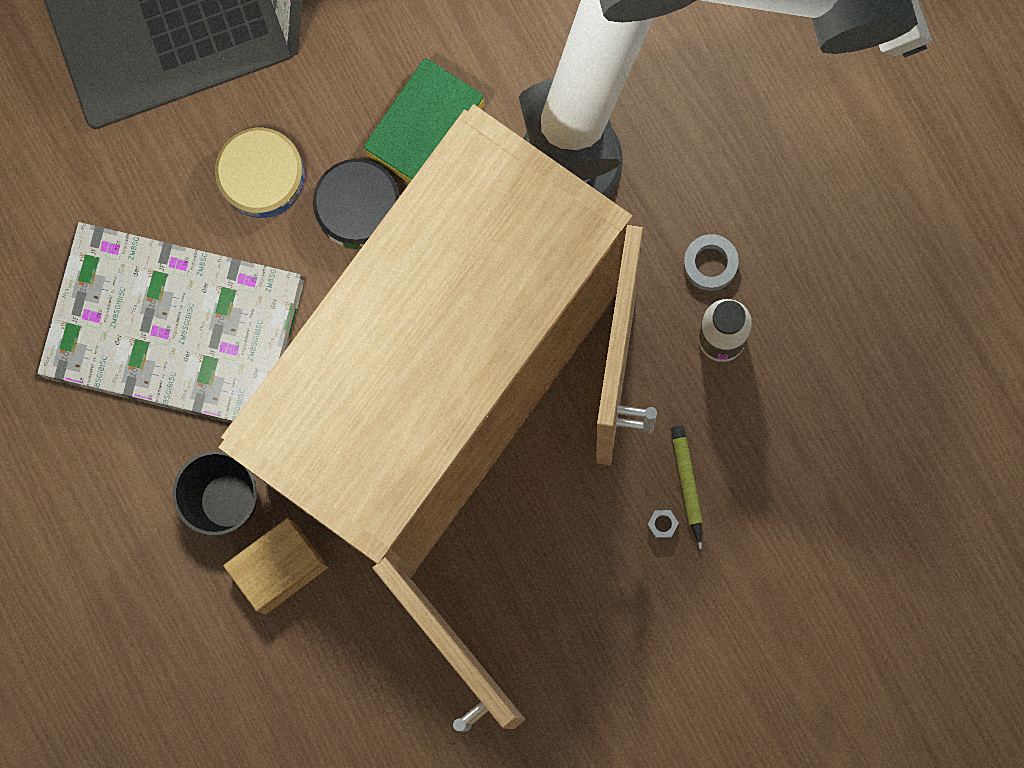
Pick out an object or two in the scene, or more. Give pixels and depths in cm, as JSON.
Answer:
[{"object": "book", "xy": [168, 323], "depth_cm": 236.7}]

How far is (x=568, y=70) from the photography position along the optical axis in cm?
203.5

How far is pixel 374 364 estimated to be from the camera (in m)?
2.08

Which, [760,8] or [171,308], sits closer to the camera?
[760,8]

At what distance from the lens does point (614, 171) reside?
2371 millimetres

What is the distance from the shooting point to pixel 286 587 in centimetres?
229.2

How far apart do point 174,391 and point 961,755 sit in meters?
0.83

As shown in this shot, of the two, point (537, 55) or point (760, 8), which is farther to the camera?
point (537, 55)

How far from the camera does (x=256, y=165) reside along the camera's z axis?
2383 millimetres

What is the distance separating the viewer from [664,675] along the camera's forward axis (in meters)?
2.34

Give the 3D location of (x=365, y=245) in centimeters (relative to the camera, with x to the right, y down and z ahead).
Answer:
(-12.5, -11.8, 209.0)

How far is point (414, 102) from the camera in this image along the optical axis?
238.9 cm

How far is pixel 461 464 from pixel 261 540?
20.7cm

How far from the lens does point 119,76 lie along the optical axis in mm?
2424

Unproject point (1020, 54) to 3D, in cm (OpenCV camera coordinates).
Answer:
(50.1, -32.5, 241.0)

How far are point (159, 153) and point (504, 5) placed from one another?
37.3cm

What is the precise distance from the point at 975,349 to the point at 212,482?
75.1 cm

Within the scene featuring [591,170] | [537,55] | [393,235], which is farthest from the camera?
[537,55]
